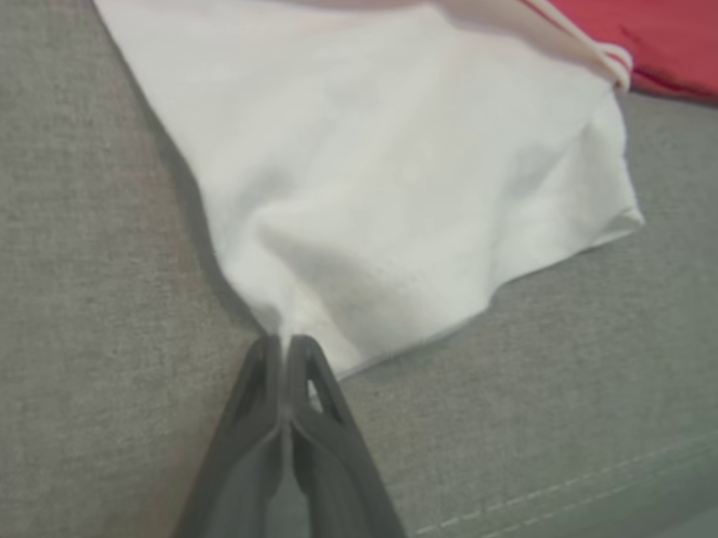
**Which one's nearer, the white sleeve at (375, 133) or the spot at (47, 244)?**
the spot at (47, 244)

**depth from camera for the spot at (32, 507)
Answer in m.**
0.071m

**I want to know how far the spot at (655, 13) is from the camera. Answer in m.**
0.213m

**Can you tell how far the spot at (83, 291) is from the camera in m?**
0.084m

**Please report the distance between the lens and the spot at (497, 212). Answer in m.**
0.121m

**Find the real distance, not the image one, between the white sleeve at (375, 133) and the spot at (655, 13). Answer in m.**
0.161m

**how far apart the spot at (497, 212) and the spot at (83, 291)
Answer in m.**
0.091m

